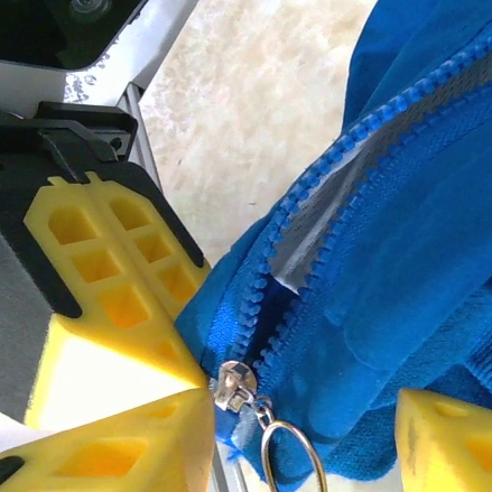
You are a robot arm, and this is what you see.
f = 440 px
> Are my finger tips less than 1.4 inches off from the blue zipper teeth? Yes or no?
No.
> What about the zipper slider at pixel (237, 391), within 1.8 inches of the jaw tips? Yes or no?
Yes.
